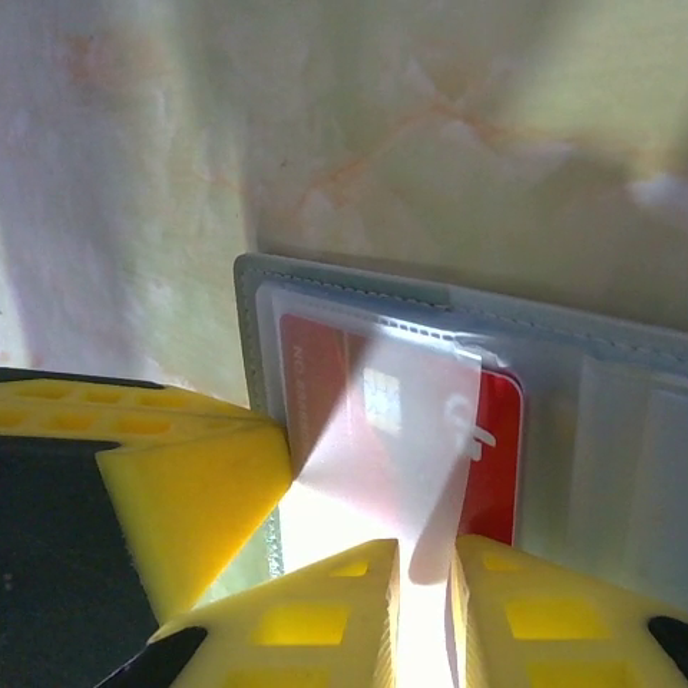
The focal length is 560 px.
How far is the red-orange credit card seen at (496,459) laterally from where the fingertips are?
right by 1.0 cm
